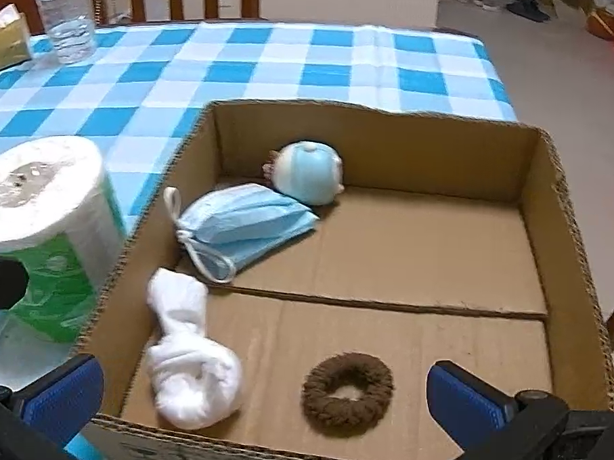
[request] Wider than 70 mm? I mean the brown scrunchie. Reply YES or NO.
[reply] NO.
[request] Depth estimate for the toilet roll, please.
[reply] About 257 mm from the camera.
